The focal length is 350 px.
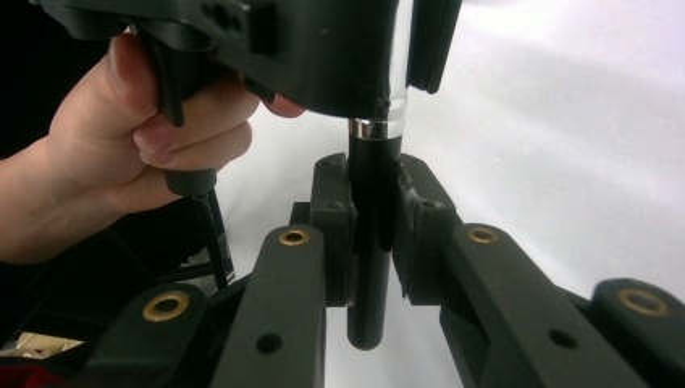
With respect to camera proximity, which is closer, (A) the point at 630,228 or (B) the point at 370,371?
(A) the point at 630,228

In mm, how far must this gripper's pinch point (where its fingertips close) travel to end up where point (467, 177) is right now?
96

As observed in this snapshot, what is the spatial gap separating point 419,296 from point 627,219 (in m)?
0.104

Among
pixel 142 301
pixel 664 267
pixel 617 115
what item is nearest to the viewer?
pixel 142 301

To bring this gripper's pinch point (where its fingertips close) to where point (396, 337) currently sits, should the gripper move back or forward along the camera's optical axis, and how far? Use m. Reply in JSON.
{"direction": "forward", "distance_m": 0.054}

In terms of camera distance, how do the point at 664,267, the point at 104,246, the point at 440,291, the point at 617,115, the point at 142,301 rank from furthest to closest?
1. the point at 104,246
2. the point at 617,115
3. the point at 664,267
4. the point at 440,291
5. the point at 142,301

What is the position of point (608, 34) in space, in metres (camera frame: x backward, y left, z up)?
(-0.179, -0.137, 0.082)

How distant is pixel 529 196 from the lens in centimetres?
16.2

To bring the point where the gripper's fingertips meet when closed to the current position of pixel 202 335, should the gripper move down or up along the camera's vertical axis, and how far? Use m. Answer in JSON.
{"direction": "down", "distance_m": 0.017}

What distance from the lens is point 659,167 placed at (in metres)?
0.135

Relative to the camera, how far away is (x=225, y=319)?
2.76 inches

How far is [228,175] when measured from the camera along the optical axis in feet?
1.210

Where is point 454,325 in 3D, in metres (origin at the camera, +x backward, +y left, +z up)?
(-0.073, -0.023, -0.027)

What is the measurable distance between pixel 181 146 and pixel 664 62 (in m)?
0.221

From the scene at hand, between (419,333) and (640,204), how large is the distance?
10.3cm

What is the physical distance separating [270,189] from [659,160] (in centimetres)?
25.0

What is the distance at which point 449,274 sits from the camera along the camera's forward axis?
0.077 m

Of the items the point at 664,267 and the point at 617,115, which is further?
the point at 617,115

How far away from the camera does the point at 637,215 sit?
0.432 feet

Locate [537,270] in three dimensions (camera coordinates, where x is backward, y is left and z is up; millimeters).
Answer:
(-64, -36, -14)

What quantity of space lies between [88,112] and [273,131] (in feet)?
0.716

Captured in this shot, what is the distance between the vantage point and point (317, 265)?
6.6 cm

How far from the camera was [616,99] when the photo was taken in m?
0.159

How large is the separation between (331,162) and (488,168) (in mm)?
110

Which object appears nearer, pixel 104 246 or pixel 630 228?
pixel 630 228

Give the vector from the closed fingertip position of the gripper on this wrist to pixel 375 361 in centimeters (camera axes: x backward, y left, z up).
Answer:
(-5.4, -0.7, -7.3)

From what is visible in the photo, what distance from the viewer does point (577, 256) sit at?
137 millimetres
